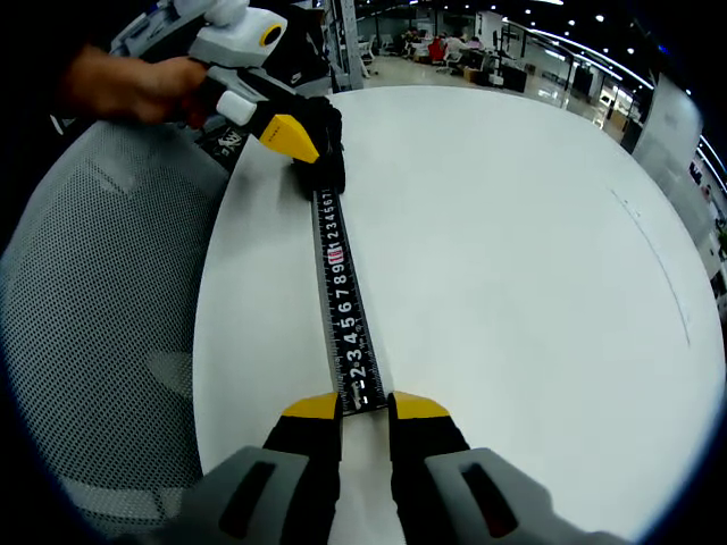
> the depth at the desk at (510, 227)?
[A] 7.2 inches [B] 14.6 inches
[A]
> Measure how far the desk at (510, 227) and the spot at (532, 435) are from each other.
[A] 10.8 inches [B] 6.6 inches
[B]
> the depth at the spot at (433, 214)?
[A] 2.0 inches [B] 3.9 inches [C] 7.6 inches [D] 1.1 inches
[C]
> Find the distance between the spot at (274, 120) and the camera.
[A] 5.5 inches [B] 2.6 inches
[A]
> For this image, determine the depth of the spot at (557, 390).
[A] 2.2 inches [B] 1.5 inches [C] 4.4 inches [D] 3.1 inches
[C]
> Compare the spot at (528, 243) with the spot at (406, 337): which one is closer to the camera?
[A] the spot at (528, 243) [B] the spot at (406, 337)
[B]
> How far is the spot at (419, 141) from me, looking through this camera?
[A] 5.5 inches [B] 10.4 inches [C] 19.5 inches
[B]
